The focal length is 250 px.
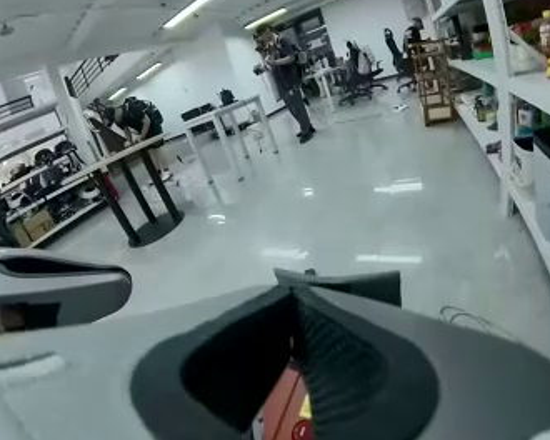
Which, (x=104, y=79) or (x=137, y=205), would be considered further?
(x=104, y=79)

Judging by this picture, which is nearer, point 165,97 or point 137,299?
point 137,299

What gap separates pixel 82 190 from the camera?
3529 millimetres

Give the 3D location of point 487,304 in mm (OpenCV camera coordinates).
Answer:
(678, 310, 670)

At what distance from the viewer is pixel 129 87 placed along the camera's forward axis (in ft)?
16.82

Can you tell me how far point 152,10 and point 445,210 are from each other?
5.06 m

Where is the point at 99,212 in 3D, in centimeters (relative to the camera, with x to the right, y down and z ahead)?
(-283.8, -1.6, 368.0)

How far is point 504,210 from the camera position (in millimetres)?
884

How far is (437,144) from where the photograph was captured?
169.7 cm

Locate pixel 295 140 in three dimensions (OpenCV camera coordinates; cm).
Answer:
(28.3, -108.2, 331.1)

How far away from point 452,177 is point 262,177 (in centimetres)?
169.8

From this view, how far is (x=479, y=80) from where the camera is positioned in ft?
5.46

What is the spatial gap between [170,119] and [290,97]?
356.2 centimetres

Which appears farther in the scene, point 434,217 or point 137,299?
point 137,299

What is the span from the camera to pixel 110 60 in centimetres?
469.7

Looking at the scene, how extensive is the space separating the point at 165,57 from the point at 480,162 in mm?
6169

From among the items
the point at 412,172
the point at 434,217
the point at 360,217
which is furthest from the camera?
the point at 412,172

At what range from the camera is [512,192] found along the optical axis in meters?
0.76

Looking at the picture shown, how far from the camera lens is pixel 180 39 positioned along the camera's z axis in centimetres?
440.5

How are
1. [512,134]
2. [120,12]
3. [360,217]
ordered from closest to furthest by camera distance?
1. [512,134]
2. [360,217]
3. [120,12]

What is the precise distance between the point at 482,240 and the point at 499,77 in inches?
25.93

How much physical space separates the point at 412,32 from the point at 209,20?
420.3 cm

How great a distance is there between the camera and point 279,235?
1.51m
